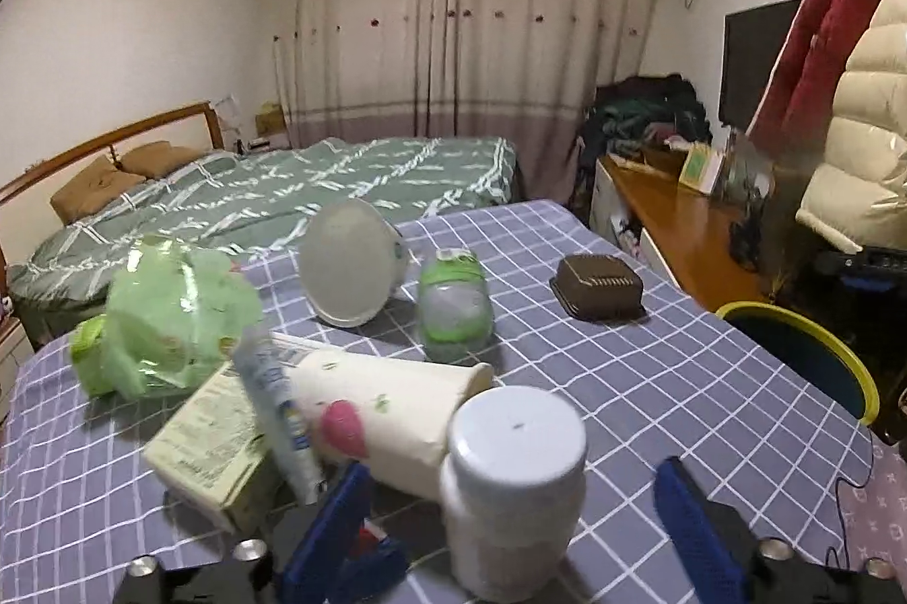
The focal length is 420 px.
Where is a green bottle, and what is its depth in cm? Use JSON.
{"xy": [455, 305], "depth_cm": 26.3}
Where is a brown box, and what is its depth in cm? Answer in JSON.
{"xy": [601, 287], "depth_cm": 31.1}
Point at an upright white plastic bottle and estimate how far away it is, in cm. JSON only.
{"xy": [514, 493], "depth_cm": 10.3}
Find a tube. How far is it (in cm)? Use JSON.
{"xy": [279, 417], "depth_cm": 14.4}
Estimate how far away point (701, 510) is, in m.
0.079
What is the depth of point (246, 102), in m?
2.307
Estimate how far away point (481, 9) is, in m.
2.092
